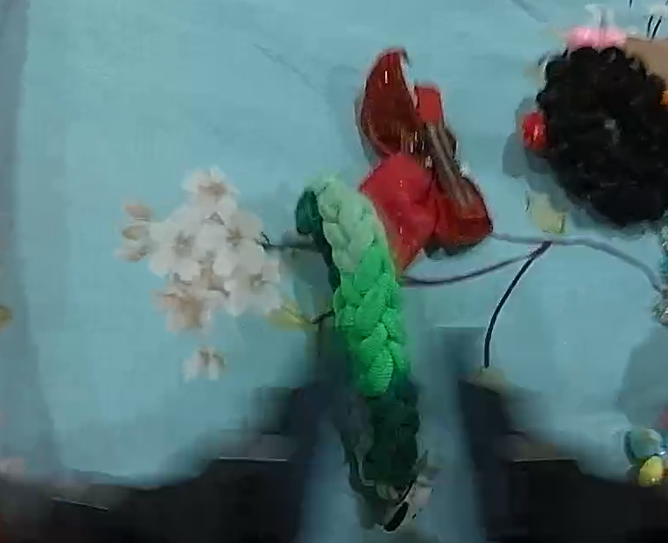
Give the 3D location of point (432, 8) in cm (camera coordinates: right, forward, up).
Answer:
(3.7, 18.9, 10.1)

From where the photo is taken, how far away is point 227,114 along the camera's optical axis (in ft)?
0.508

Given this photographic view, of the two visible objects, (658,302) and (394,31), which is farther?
(394,31)

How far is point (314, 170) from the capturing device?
0.518 feet

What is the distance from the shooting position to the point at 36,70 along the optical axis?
0.140 m

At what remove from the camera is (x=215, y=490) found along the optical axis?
8.0 cm

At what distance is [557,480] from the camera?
0.255 feet

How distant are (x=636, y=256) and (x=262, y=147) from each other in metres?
0.130

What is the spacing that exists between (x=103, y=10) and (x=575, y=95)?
160mm

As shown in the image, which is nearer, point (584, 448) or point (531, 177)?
point (584, 448)

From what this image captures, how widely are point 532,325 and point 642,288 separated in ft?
0.149

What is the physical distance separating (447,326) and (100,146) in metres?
0.111

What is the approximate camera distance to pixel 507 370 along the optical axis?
0.492ft

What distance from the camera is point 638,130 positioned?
0.153m

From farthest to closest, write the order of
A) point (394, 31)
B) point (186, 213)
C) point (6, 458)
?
1. point (394, 31)
2. point (186, 213)
3. point (6, 458)

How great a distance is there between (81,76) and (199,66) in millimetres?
38

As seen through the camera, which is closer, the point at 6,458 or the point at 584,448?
the point at 6,458

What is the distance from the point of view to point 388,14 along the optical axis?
0.604 feet

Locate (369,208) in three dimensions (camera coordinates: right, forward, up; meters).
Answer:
(0.008, 0.128, 0.015)

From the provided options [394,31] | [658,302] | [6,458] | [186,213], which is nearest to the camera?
[6,458]

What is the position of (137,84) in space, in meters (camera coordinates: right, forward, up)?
(-0.060, 0.148, 0.054)

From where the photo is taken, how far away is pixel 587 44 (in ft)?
0.516

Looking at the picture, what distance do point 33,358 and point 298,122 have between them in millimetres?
102
